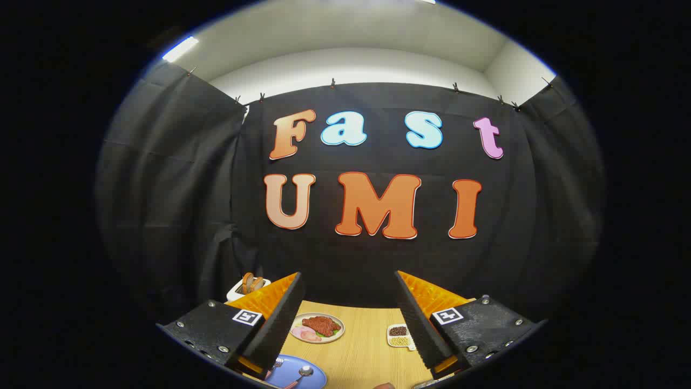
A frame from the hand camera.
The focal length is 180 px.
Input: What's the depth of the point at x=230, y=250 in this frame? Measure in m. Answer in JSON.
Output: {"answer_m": 0.852}
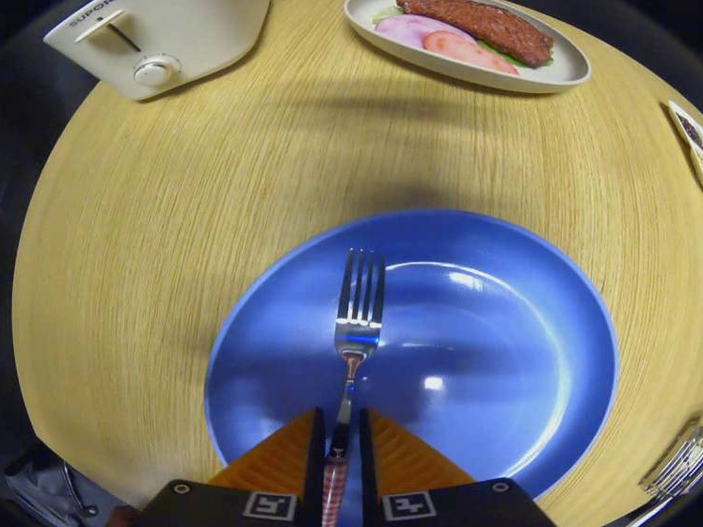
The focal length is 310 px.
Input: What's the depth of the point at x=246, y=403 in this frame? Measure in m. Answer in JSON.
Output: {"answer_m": 0.138}
